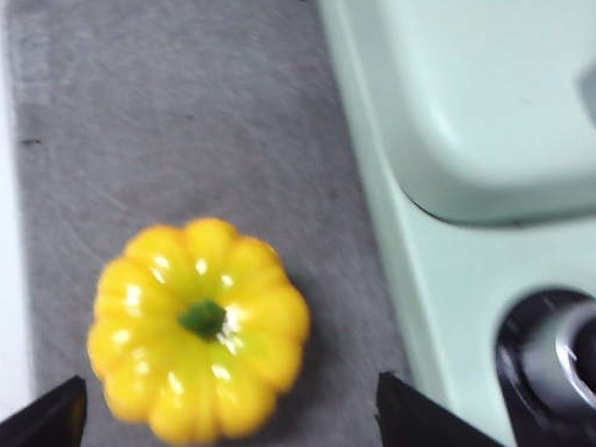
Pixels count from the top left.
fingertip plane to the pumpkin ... 0.048 m.
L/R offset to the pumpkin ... Left: 0.011 m.
